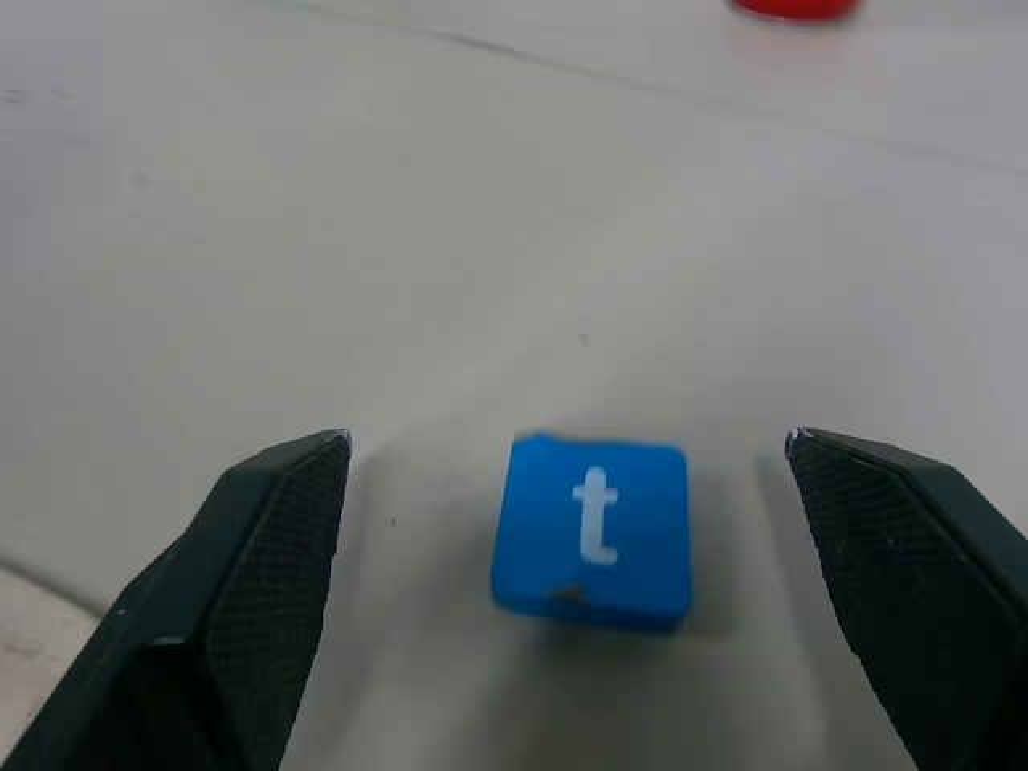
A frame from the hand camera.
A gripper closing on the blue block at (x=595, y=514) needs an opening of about 1.2 in.
